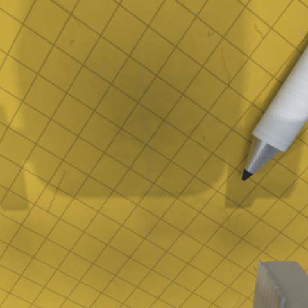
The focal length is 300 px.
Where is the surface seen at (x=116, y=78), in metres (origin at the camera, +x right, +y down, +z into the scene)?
(-0.014, -0.029, 0.113)

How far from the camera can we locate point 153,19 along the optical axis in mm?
107

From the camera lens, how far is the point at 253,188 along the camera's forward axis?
131 mm

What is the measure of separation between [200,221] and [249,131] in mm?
45

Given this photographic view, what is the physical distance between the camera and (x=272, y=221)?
0.448 ft

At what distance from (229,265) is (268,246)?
0.020 m

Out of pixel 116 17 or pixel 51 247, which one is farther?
pixel 51 247

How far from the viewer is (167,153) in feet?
0.406

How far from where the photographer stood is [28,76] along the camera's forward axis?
0.111 metres

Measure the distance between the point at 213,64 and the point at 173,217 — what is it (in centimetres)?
6.7

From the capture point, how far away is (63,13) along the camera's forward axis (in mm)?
105

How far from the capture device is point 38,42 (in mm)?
108

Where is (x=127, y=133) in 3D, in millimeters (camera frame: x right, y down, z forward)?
(-11, -8, 120)

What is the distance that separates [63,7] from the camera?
104mm

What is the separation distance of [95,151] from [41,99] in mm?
29

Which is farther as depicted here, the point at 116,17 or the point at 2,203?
the point at 2,203
